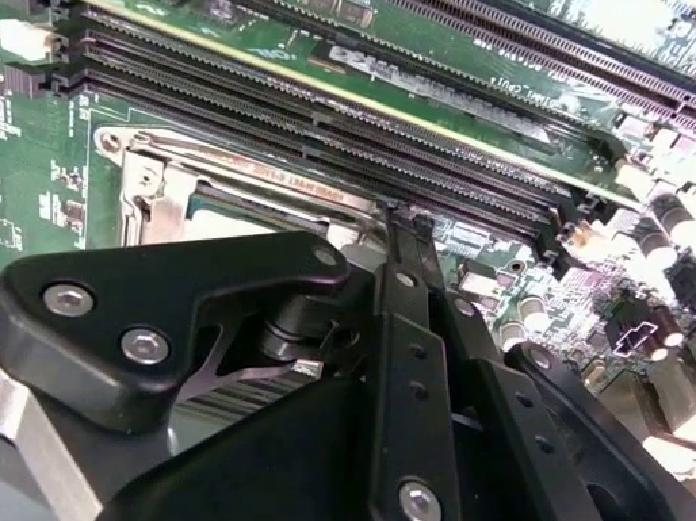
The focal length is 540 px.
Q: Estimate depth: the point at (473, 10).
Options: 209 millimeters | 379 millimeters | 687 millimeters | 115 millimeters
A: 115 millimeters
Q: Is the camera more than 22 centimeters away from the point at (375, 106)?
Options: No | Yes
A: No
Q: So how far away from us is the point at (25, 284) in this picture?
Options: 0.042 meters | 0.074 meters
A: 0.074 meters
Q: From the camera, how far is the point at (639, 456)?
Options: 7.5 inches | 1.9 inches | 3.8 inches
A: 3.8 inches
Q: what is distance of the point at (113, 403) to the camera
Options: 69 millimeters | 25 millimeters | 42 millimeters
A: 69 millimeters
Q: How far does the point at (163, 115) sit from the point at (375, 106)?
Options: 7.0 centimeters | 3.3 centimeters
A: 7.0 centimeters
